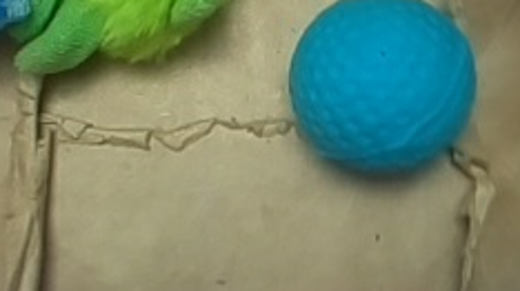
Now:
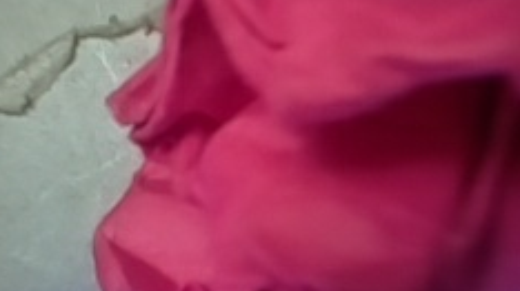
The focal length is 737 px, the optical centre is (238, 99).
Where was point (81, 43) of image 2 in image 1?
[215, 125]
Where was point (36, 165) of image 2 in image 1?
[179, 178]
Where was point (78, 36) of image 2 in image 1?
[215, 122]
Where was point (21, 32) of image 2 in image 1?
[188, 112]
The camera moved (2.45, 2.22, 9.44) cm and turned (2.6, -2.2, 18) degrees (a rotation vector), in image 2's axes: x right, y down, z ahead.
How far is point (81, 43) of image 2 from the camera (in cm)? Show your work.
Same point in image 1: (215, 125)
Lens distortion: small
With the camera's turn undone = (215, 125) rotated by (-2.6, 2.2, -18) degrees = (257, 159)
Disparity in x = 257 - 81 = 176 px
Pixels from centre = 257 - 238 = 19 px
Depth = (focal length · move right - pixels from centre · move ahead) / disparity = (737 · 2.45 - 19 · 9.44) / 176 = (1805.65 - 179.36) / 176 = 1626.29 / 176 = 9.2 cm
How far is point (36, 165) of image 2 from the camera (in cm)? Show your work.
Same point in image 1: (179, 178)
Lens distortion: small
With the camera's turn undone = (179, 178) rotated by (-2.6, 2.2, -18) degrees = (239, 221)
Disparity in x = 239 - 36 = 203 px
Pixels from centre = 239 - 238 = 1 px
Depth = (focal length · move right - pixels from centre · move ahead) / disparity = (737 · 2.45 - 1 · 9.44) / 203 = (1805.65 - 9.44) / 203 = 1796.21 / 203 = 8.8 cm
